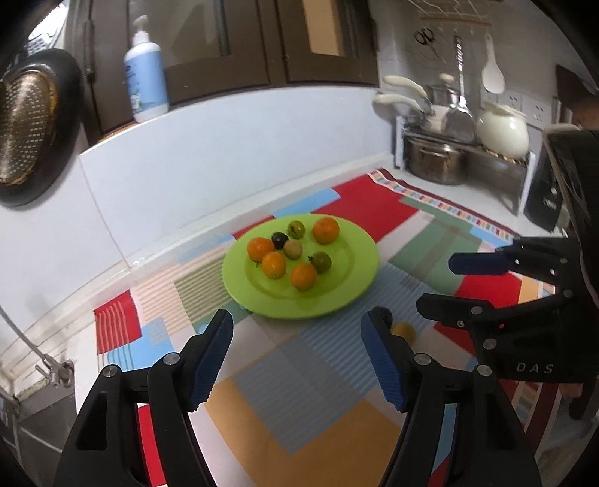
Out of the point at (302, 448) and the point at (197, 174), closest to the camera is the point at (302, 448).
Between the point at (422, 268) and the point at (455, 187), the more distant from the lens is the point at (455, 187).
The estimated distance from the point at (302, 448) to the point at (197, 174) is 0.380 m.
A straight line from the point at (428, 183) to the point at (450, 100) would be 0.250 m long.
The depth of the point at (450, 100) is 0.395 m.
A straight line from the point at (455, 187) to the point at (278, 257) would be 0.535 m long.
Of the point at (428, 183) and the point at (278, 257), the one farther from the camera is the point at (428, 183).
